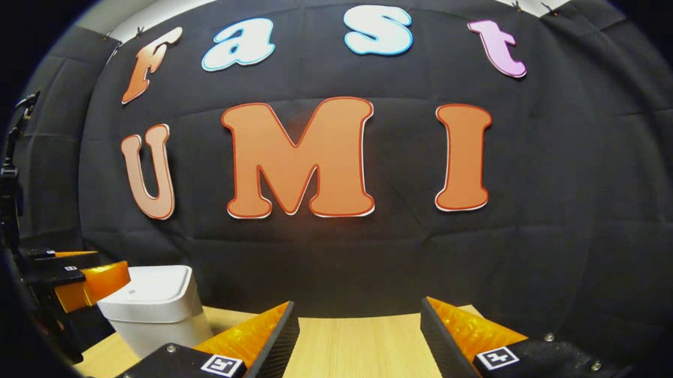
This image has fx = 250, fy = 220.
[request] How far off is the surface at 222,218 from whoever took this picture (m)? Just the number.
[reply] 0.549
[request] Estimate the real-world distance between the surface at 280,262 and the surface at 371,82. (Unit: m) Just the number.
[reply] 0.550
[request] What's the camera depth reading for the surface at 272,210 (m)? Just the number.
[reply] 0.547
[request] Tell me the distance between the camera and the surface at 400,327. (Unit: m) Just the number.
[reply] 0.519
[request] Give me the range from the camera to the surface at 307,178. (Unit: m) Just the number.
[reply] 0.540
[request] Under 0.2 m from the camera, the surface at 371,82?
[reply] no
[request] At what distance from the camera does the surface at 280,262 appear (m)? Just the number.
[reply] 0.561
[request] From this vantage point, how far off is the surface at 415,185 (m)? Just the number.
[reply] 0.550
